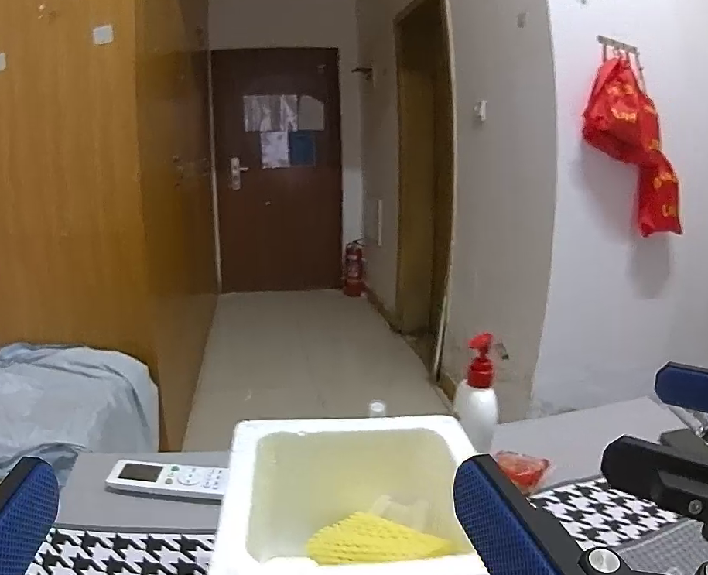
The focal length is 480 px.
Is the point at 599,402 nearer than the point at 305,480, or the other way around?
the point at 305,480

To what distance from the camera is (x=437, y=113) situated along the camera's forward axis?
2700 mm

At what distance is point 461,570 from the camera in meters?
0.22

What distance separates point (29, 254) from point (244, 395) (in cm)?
130.2

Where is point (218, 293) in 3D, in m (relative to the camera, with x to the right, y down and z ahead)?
(-1.086, 0.047, 3.731)

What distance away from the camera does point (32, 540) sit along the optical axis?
75 millimetres

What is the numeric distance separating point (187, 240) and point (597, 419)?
79.20 inches

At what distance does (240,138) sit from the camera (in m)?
3.67

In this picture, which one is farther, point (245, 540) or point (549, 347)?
point (549, 347)

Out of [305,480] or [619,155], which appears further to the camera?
[619,155]

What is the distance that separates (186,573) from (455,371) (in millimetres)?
2001

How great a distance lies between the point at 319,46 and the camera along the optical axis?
360.6 cm

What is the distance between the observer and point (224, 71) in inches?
137.77

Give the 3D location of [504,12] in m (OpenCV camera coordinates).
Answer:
(0.618, -1.029, 1.535)

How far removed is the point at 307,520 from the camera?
0.38m

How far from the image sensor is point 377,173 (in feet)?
11.39

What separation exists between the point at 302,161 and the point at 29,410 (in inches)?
124.15

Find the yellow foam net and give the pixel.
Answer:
(376, 542)
